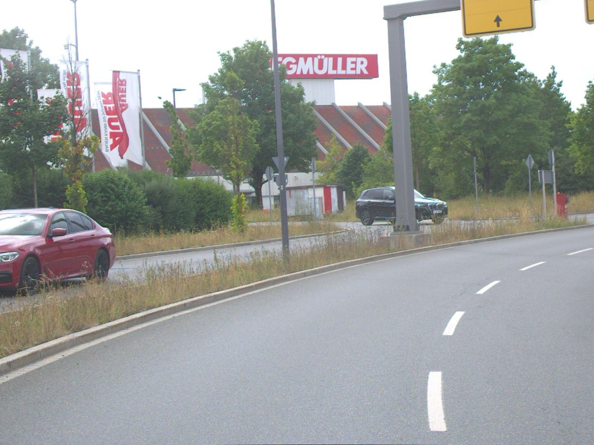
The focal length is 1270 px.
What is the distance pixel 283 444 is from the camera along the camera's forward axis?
7.99m

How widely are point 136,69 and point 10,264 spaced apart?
34.7 m

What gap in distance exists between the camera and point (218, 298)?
18.6 meters

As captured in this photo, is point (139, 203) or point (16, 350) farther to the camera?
point (139, 203)

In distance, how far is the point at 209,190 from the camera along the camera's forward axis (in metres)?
52.5

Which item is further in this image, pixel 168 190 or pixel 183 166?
pixel 183 166

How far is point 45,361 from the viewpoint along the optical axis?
39.1 ft

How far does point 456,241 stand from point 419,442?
89.2 ft

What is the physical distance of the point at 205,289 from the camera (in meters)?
19.7

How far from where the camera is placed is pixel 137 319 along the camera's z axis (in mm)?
15379

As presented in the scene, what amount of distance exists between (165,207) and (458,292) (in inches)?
1198

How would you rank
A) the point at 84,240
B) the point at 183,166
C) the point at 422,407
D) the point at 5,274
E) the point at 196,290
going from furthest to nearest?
the point at 183,166, the point at 84,240, the point at 5,274, the point at 196,290, the point at 422,407

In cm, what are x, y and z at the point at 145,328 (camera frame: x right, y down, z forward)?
(-180, 125, 1513)

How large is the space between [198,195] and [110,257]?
2749cm

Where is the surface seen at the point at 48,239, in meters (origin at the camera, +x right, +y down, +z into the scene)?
(-4.37, 0.30, 22.40)

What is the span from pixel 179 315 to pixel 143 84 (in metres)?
40.0

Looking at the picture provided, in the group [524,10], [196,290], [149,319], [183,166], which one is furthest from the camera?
[183,166]

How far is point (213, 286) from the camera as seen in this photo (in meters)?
20.0

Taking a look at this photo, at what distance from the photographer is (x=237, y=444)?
26.5 feet

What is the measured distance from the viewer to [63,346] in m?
12.6

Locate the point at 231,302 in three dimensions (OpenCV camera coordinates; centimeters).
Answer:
(-97, 118, 1893)

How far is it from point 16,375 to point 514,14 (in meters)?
24.8

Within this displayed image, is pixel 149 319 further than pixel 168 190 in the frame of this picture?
No
